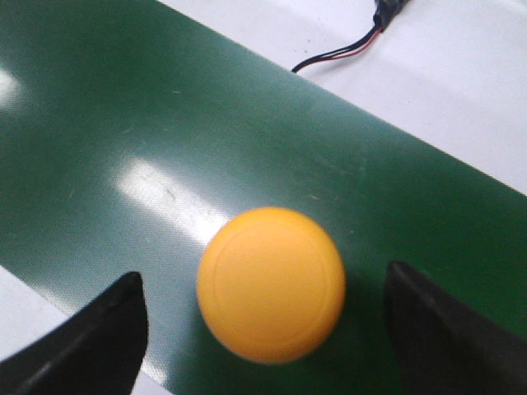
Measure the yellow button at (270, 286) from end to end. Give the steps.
Physical size ≈ 4.3 cm
Opposite edges: (218, 339), (325, 232)
Size in pixels = √((325 - 218)² + (339 - 232)²) = 151 px
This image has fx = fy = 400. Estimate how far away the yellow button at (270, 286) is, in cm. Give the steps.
Distance = focal length × physical size / size in pixels = 400 × 4.3 / 151 = 11.4 cm
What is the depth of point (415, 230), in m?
0.17
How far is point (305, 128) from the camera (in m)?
0.19
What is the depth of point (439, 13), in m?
0.28
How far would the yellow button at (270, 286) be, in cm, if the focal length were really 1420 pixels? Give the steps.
Distance = focal length × physical size / size in pixels = 1420 × 4.3 / 151 = 40.4 cm
